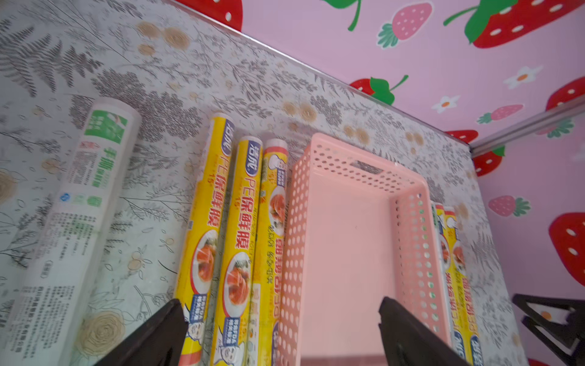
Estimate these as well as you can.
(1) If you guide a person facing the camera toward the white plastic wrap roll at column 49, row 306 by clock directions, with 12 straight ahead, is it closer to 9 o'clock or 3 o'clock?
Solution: 3 o'clock
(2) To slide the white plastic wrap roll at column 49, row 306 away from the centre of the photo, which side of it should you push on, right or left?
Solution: right
